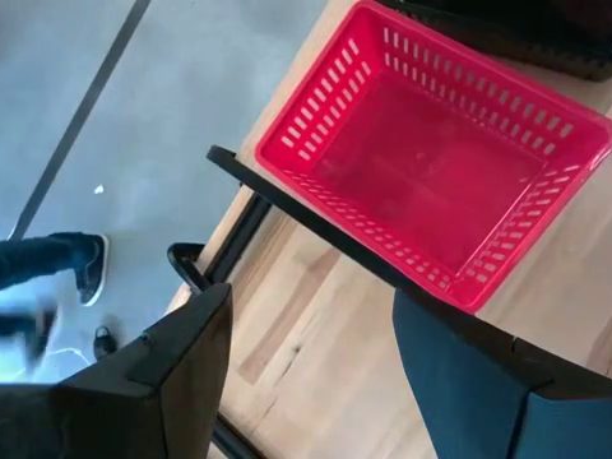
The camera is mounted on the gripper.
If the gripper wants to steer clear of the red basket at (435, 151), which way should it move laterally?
Left.
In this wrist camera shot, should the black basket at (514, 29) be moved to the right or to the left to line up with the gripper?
Left.
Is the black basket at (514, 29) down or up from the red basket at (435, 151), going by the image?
Up.
